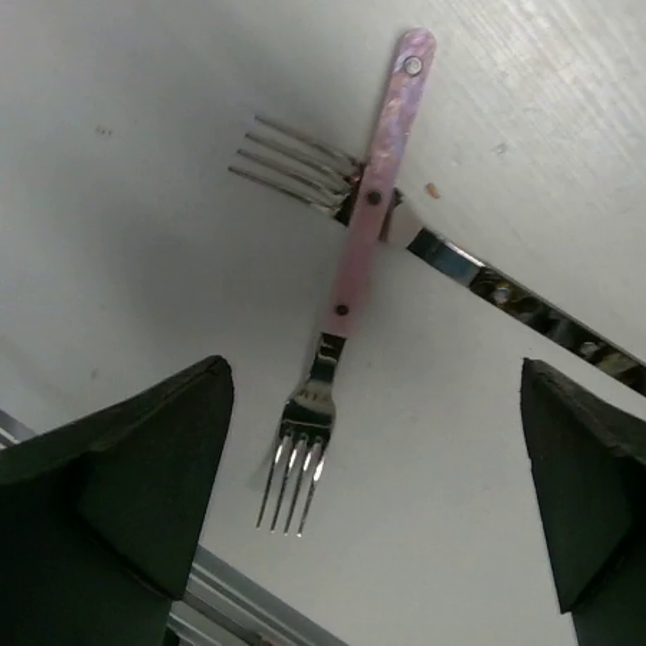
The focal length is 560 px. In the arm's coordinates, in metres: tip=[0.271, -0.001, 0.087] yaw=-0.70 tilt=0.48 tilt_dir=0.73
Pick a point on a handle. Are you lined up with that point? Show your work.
Handle: pixel (416, 45)
Spot straight below the gripper: (368, 272)
Error right in the picture ≈ 0.018 m
Error up in the picture ≈ 0.080 m
Picture right, in the arm's axes = (cos(yaw), sin(yaw)) = (cos(-0.70), sin(-0.70)) = (0.765, -0.644)
Picture up, in the arm's axes = (-sin(yaw), cos(yaw)) = (0.644, 0.765)
Move = error right × picture right + error up × picture up = 0.018 × (0.765, -0.644) + 0.080 × (0.644, 0.765) = (0.065, 0.050) m
Target = tip + move = (0.271, -0.001) + (0.065, 0.050) = (0.336, 0.049) m
Distance to move = √(0.065² + 0.050²) = 0.082 m
Lined up (within 0.02 m)? 0.082 ≥ 0.02, so no
